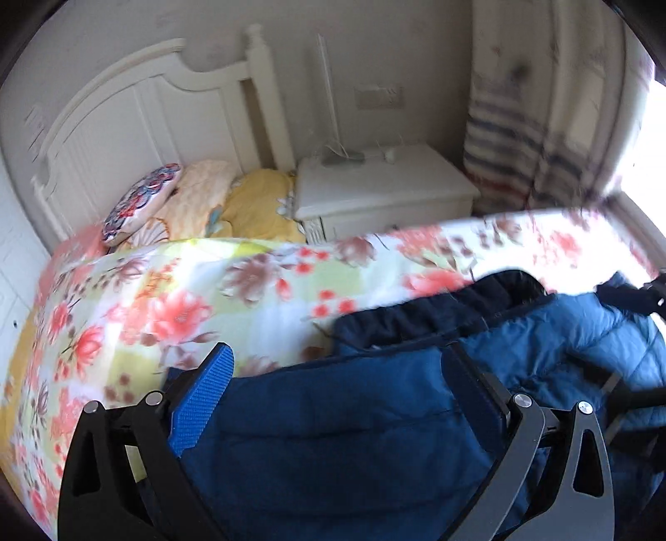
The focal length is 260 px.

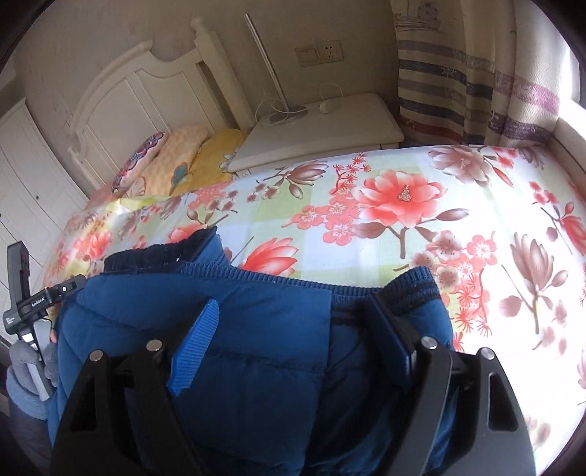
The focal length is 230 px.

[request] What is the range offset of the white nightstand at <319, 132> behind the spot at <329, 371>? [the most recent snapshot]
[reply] It's 501 millimetres farther away.
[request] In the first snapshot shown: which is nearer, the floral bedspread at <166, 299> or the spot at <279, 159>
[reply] The floral bedspread at <166, 299> sits closer.
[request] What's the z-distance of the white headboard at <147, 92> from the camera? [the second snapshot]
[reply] Around 736 millimetres.
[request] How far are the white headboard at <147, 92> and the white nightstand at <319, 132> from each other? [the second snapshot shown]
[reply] My estimate is 880 millimetres.
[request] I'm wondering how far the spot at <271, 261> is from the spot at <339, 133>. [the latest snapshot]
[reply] About 515 millimetres apart.
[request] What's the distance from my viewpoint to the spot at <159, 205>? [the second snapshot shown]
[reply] That's 335 millimetres.
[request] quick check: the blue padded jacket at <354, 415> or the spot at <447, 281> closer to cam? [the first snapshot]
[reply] The blue padded jacket at <354, 415>, by the look of it.
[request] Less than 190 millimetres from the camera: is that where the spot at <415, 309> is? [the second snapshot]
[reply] yes
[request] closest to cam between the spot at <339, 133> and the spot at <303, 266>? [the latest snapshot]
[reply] The spot at <303, 266> is in front.
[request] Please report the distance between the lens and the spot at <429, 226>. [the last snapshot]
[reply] Close to 152 millimetres.
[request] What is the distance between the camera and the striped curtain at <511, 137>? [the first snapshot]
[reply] That's 536 millimetres.
